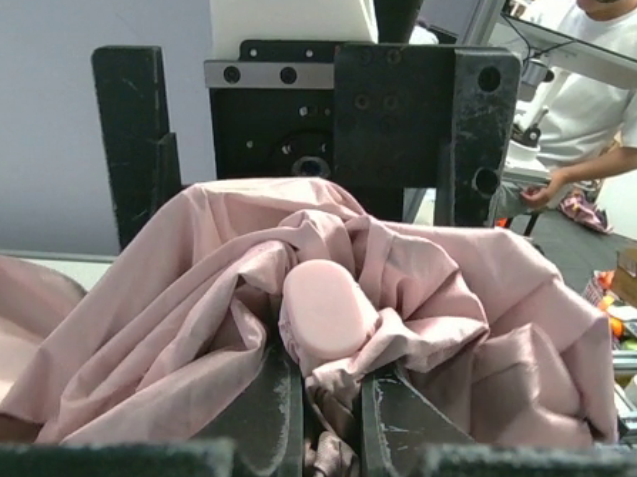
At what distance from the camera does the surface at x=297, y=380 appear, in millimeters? Approximately 105 millimeters.
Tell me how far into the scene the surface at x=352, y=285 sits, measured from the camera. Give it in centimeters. I'd say 11.8 centimeters.
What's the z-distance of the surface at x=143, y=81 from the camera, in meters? The camera is 0.184 meters from the surface at x=143, y=81.
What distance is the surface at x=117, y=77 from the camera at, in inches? About 7.2 inches from the camera.
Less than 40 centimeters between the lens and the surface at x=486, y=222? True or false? True.
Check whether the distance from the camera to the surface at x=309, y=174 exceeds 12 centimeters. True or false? True.
